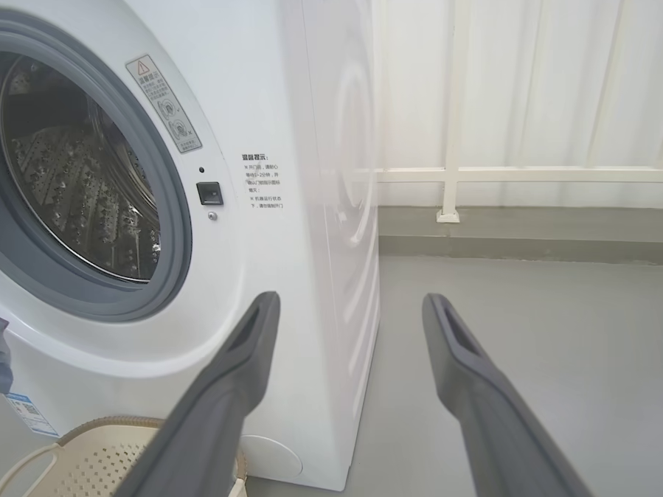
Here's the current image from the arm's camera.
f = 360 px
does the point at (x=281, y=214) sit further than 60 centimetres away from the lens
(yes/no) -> no
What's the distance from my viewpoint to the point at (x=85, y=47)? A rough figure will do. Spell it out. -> thirty-two centimetres
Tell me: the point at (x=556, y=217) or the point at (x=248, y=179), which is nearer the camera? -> the point at (x=248, y=179)
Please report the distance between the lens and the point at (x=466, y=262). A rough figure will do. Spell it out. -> one hundred fourteen centimetres
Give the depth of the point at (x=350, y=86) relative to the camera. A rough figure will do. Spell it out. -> forty-six centimetres
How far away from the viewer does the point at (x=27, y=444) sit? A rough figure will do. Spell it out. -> sixty-five centimetres
